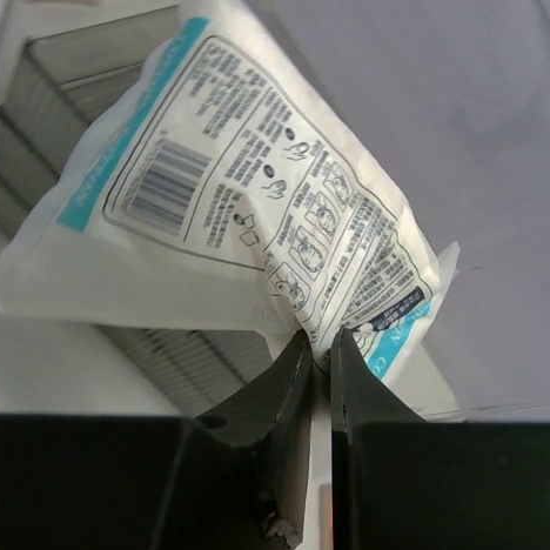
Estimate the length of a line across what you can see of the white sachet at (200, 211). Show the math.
True size ≈ 10.8 cm
Opposite edges: (85, 133), (409, 355)
Apparent size = √((409 - 85)² + (355 - 133)²) = 393 px
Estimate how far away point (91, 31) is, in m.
0.211
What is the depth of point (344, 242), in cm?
12.5
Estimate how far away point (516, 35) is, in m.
0.254
